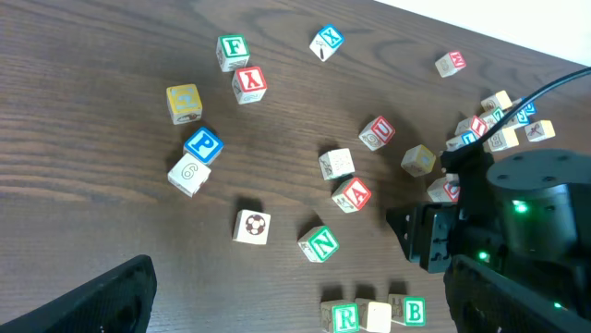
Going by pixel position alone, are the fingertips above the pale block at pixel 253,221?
Nope
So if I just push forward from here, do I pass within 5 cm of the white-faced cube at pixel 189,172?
Nope
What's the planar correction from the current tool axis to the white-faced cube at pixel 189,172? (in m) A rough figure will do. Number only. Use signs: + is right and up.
-0.11, -0.06
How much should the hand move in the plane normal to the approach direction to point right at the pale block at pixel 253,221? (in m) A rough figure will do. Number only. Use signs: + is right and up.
-0.04, -0.11
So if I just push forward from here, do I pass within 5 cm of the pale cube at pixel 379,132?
Nope
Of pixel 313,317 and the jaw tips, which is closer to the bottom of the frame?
Pixel 313,317
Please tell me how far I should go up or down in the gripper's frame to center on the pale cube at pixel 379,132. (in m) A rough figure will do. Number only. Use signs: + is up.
-0.06
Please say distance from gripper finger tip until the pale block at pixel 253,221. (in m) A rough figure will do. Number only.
0.21
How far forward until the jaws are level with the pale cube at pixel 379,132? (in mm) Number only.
303
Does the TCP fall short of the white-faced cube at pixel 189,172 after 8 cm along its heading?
Yep
